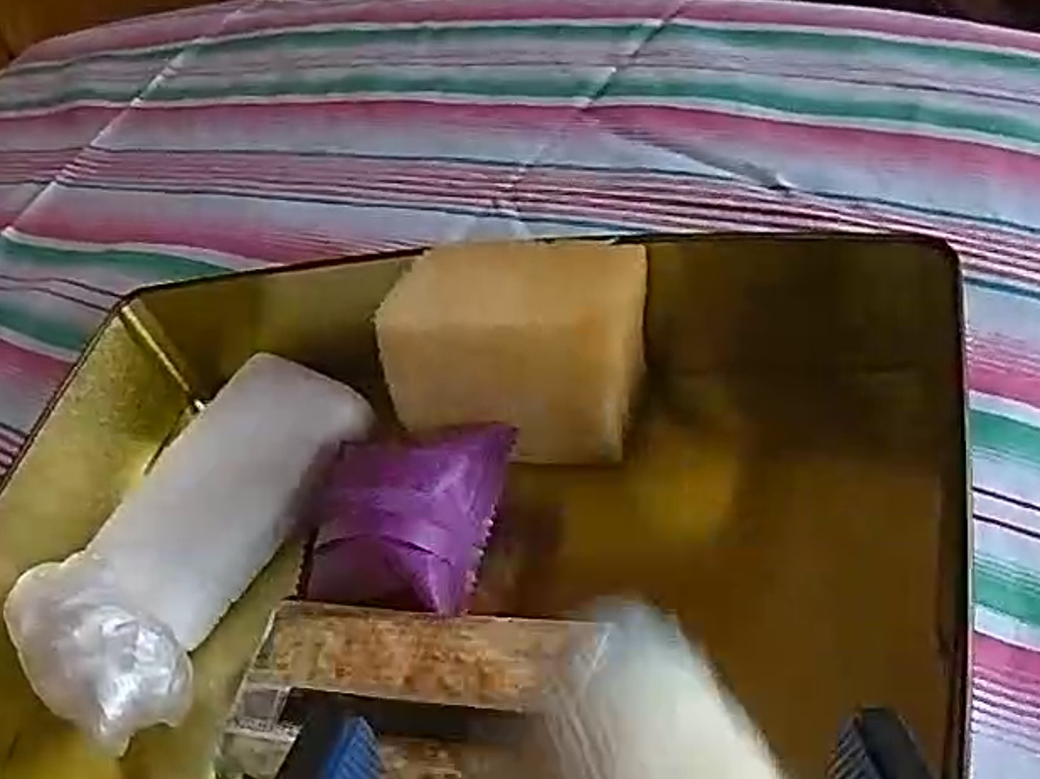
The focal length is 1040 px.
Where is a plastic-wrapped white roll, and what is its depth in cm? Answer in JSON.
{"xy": [196, 557], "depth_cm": 27.9}
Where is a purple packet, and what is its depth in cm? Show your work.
Location: (414, 515)
Opposite edges: (315, 500), (493, 526)
Apparent size = √((493 − 315)² + (526 − 500)²) = 180 px
True size ≈ 4.8 cm
Distance = focal length × true size ÷ apparent size = 1040 × 4.8 ÷ 180 = 27.7 cm
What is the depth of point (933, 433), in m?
0.260
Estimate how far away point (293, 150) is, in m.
0.445
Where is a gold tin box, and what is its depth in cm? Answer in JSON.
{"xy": [827, 355], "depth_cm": 27.2}
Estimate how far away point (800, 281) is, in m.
0.261
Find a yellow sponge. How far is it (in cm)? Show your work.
Location: (515, 355)
Opposite edges: (379, 353), (645, 353)
Apparent size = 645 − 379 = 266 px
True size ≈ 7.0 cm
Distance = focal length × true size ÷ apparent size = 1040 × 7.0 ÷ 266 = 27.4 cm
